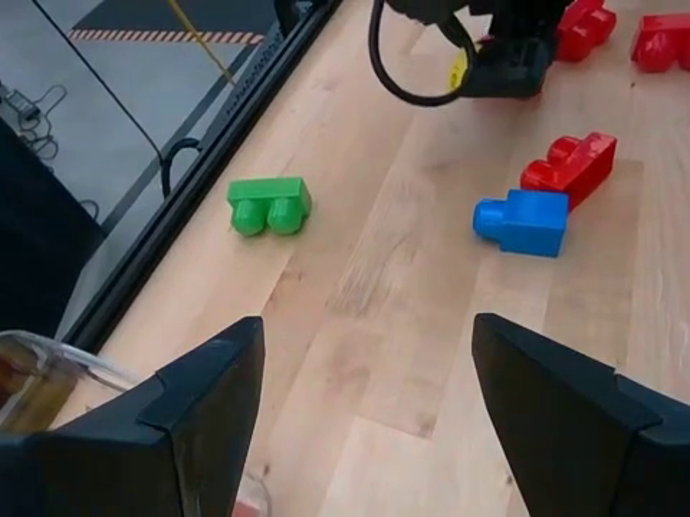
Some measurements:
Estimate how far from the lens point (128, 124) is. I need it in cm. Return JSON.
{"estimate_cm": 219.3}
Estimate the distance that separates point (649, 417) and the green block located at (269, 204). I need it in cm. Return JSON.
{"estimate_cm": 33.8}
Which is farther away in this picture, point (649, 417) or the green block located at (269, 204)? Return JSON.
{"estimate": "green block located at (269, 204)"}
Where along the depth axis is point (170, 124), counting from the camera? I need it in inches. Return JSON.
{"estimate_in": 83.3}
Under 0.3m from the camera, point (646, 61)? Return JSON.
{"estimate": false}
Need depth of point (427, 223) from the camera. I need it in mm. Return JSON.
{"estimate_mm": 367}
